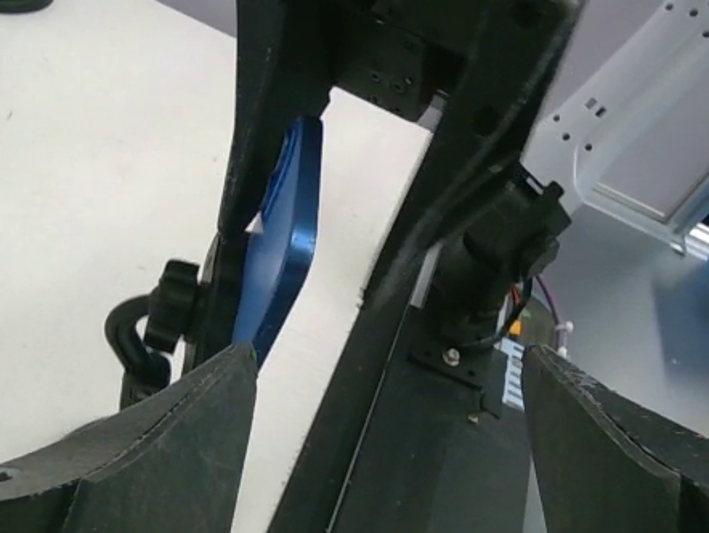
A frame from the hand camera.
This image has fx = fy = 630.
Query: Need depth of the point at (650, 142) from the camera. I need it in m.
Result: About 0.751 m.
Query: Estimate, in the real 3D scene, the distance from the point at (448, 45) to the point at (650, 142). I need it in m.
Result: About 0.639 m.
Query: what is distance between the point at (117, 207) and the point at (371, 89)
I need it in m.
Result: About 0.346 m.
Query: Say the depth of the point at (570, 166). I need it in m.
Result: About 0.459 m.
